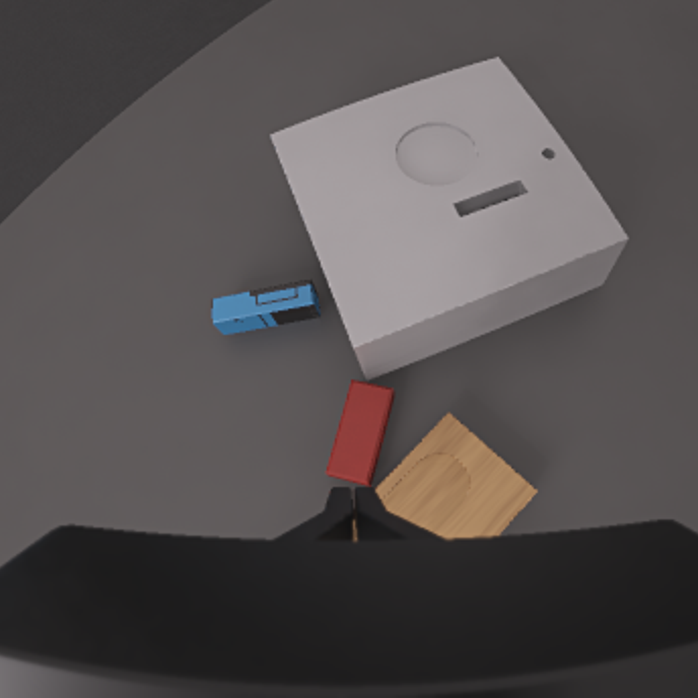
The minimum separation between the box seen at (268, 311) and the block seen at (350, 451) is 4.2 cm.
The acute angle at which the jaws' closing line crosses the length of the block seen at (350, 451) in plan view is 75°.
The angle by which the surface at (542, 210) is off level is 0°.
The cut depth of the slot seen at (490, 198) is 1.3 cm.
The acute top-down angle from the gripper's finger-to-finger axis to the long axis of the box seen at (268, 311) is 7°.
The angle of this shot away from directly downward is 21°.
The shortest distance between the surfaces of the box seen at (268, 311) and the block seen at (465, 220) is 0.8 cm.
